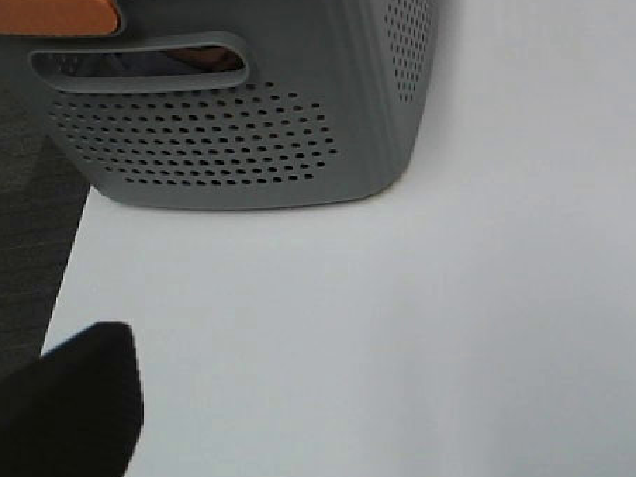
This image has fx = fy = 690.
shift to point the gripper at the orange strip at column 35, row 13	0.18 m left / 0.03 m up.
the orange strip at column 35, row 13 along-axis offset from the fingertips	0.24 m.
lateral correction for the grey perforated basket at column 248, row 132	0.09 m left.
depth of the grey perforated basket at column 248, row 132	0.41 m.
